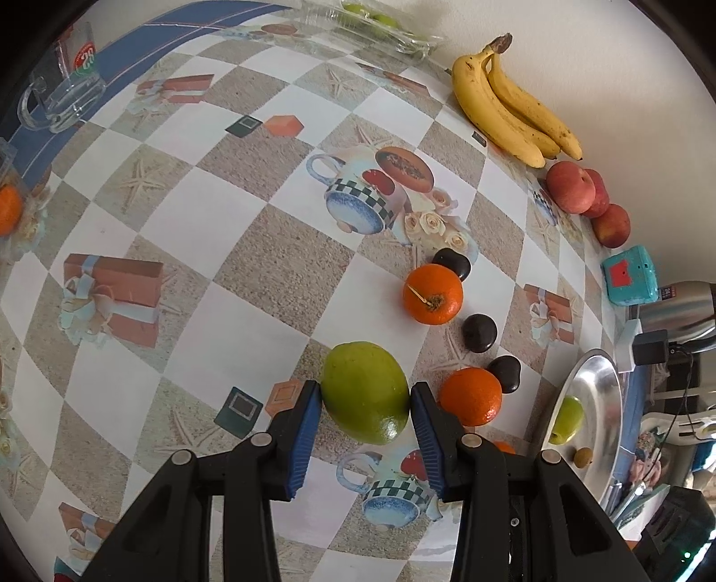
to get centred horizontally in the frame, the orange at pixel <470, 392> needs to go left.
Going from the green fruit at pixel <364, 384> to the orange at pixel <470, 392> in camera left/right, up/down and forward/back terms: 6 cm right, 2 cm down and 4 cm forward.
